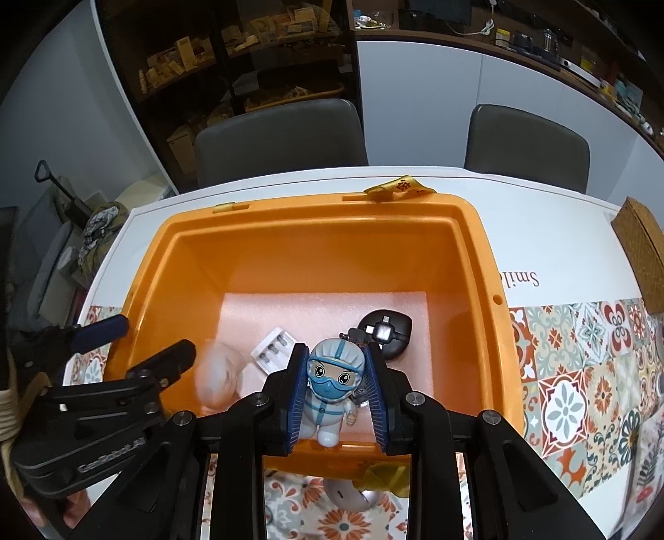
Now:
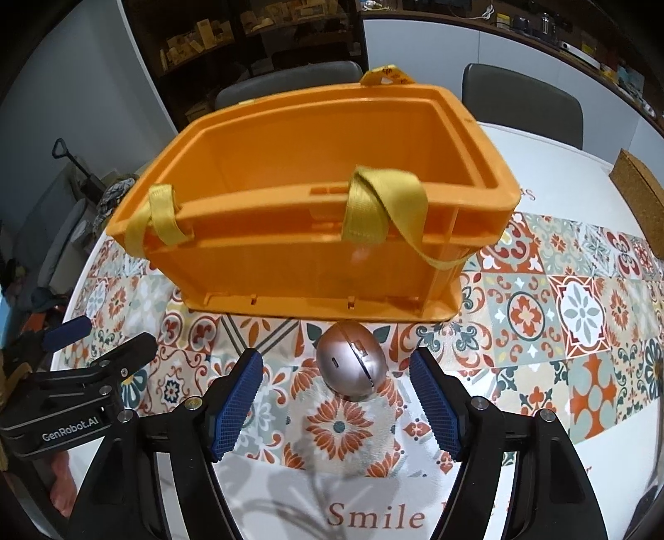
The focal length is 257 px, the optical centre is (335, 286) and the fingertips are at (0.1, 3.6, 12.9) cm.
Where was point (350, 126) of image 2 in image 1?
[352, 245]
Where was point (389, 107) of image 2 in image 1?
[400, 228]
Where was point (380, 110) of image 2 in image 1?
[389, 231]
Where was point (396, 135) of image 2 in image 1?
[403, 253]
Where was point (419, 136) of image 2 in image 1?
[430, 254]
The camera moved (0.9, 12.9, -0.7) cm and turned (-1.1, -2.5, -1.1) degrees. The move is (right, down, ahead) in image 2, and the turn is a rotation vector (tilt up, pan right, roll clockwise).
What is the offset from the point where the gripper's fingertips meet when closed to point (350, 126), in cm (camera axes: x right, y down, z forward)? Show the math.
Match in image 1: (352, 245)
Lens distortion: too large to triangulate
Depth by eye ≈ 23.3 cm
Right of the camera ≈ 1.6 cm
Down from the camera ≈ -16.9 cm
From the fingertips = (right, down, depth) - fingertips = (1.6, -16.9, 23.3) - (0.1, 3.6, 12.9) = (1.5, -20.5, 10.4) cm
Is that point where the fingertips would close? no
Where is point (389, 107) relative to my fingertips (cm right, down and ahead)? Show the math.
Match in image 1: (400, 228)
Lens distortion: too large to triangulate
Depth by eye ≈ 20.7 cm
Right of the camera ≈ 5.4 cm
Down from the camera ≈ -17.9 cm
From the fingertips = (right, down, depth) - fingertips = (5.4, -17.9, 20.7) - (0.1, 3.6, 12.9) = (5.3, -21.5, 7.8) cm
Is that point where the fingertips would close? no
